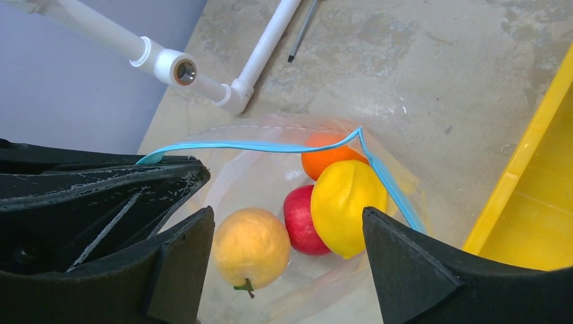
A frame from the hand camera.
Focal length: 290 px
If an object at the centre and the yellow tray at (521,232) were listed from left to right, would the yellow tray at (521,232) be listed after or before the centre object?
after

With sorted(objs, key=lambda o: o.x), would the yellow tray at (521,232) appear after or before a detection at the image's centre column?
after

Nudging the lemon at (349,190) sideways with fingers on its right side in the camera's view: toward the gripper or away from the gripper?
toward the gripper

